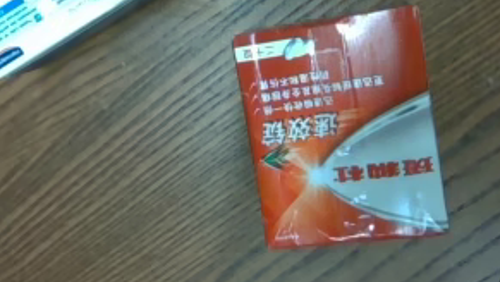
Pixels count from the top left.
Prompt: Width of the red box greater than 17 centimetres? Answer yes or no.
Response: no

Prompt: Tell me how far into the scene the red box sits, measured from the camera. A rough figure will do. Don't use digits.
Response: twenty-one centimetres

